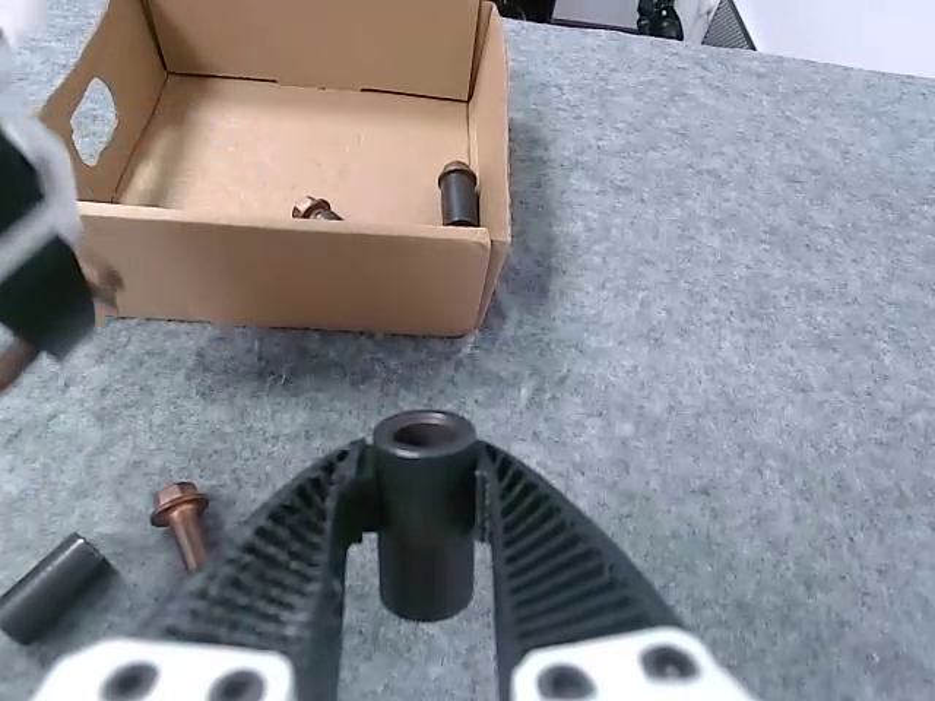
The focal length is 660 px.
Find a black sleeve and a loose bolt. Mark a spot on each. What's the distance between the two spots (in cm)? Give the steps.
Black sleeve: at (425, 514), depth ≈ 12.3 cm
Loose bolt: at (183, 520), depth ≈ 23.2 cm
Offset across the image ≈ 9.5 cm
Depth offset = 23.2 − 12.3 = 10.9 cm
Straight-line distance = √(offset across the image² + depth offset²) = √(9.5² + 10.9²) = 14.5 cm
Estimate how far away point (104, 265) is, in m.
0.259
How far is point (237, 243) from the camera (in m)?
0.249
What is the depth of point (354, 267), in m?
0.256
